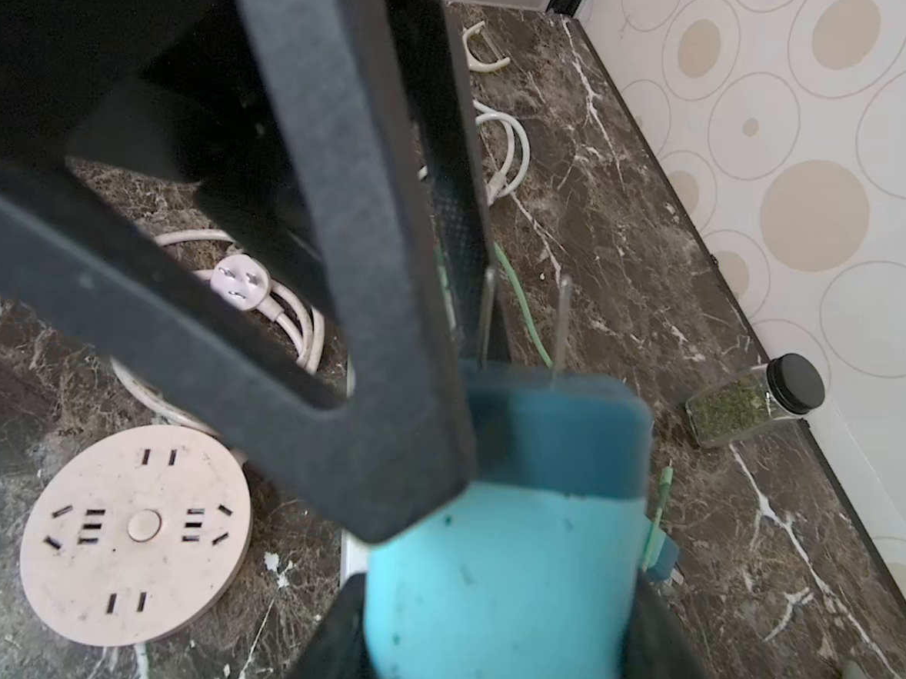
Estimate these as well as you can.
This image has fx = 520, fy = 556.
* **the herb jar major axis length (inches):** 4
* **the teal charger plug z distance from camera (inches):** 3
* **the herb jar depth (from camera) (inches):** 15
